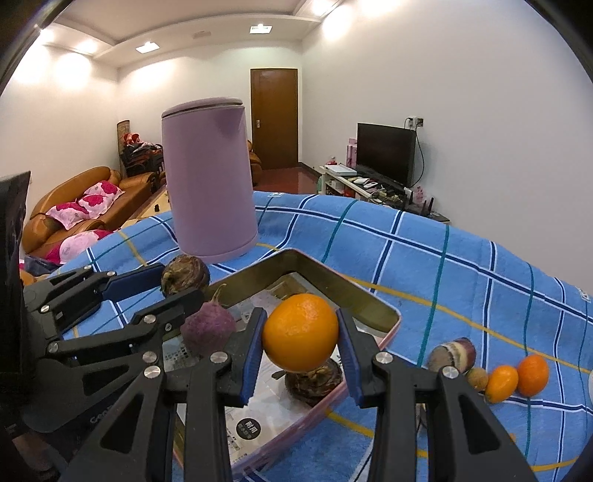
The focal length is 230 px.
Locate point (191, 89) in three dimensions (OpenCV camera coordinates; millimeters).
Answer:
(-1896, -2929, 2906)

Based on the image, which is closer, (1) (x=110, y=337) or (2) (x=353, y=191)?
(1) (x=110, y=337)

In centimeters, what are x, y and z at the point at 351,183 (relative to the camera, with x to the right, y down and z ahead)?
(44.9, -61.0, 184.0)

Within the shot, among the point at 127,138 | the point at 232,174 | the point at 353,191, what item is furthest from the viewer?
the point at 127,138

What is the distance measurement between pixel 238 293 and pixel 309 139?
3.91 m

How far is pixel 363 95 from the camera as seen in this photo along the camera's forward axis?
186.2cm

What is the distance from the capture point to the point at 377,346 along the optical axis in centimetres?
8.5

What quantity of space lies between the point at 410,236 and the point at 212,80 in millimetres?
4403

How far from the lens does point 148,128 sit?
2975 mm

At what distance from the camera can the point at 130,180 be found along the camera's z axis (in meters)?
2.53

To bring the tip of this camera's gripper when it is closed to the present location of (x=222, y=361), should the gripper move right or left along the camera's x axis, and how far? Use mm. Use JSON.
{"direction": "left", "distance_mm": 29}

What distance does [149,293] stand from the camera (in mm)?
247

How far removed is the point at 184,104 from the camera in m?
0.20

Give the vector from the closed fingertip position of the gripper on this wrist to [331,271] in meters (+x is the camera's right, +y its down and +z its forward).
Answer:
(0.031, -0.021, 0.095)

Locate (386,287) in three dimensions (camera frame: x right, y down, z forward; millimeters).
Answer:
(102, 38, 252)

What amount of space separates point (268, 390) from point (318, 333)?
0.11m

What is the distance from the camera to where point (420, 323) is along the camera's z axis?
0.692 ft

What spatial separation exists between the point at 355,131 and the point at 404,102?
0.83 metres

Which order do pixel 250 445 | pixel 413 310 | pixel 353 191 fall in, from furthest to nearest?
pixel 353 191
pixel 413 310
pixel 250 445

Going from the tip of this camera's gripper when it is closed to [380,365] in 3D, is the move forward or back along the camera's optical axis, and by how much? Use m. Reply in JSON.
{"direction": "back", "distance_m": 0.058}

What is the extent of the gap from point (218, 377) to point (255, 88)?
176.04 inches

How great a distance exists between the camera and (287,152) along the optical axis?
407.1cm

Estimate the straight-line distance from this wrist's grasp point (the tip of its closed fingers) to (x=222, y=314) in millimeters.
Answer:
80

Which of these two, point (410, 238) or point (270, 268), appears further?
point (410, 238)

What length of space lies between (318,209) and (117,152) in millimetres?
4457

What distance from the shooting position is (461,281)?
231mm

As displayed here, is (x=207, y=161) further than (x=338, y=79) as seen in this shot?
No
